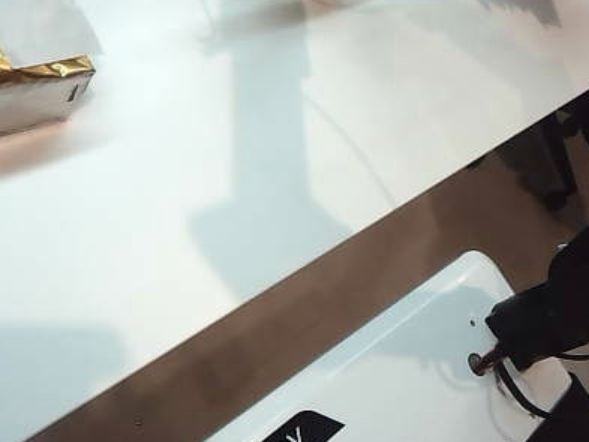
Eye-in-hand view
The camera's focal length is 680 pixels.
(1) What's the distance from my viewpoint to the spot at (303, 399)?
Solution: Roughly 0.47 m from the viewpoint.
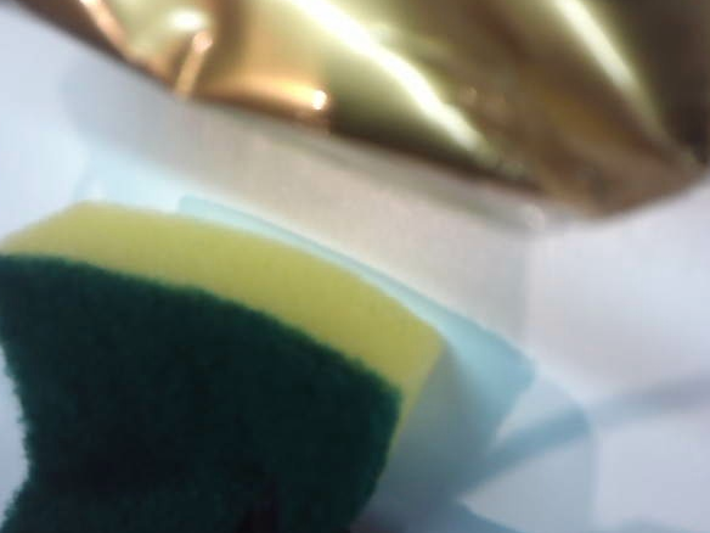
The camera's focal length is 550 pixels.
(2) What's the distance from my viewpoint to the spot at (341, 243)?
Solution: Roughly 0.09 m from the viewpoint.
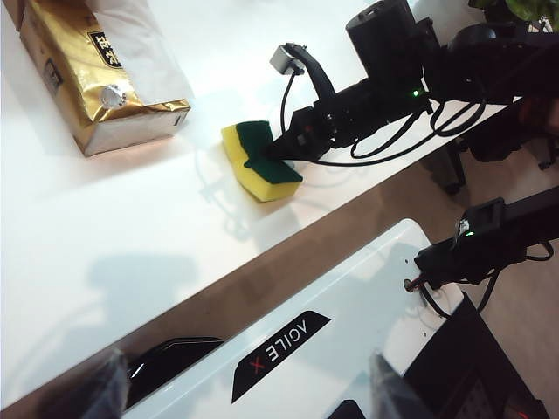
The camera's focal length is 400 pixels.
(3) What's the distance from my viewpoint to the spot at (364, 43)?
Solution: Roughly 0.37 m from the viewpoint.
